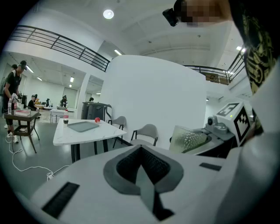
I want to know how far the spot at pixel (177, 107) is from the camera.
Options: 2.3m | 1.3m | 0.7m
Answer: 1.3m
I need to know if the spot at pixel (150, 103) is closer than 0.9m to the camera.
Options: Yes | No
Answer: No
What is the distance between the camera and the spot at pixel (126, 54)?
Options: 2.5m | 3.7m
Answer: 3.7m
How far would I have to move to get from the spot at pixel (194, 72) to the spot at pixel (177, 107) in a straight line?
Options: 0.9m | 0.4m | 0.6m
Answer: 0.9m
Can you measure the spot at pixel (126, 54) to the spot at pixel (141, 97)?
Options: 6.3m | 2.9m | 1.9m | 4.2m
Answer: 4.2m
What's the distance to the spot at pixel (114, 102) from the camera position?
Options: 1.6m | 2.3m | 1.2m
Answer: 2.3m
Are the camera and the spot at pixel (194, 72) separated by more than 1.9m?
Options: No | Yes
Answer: No
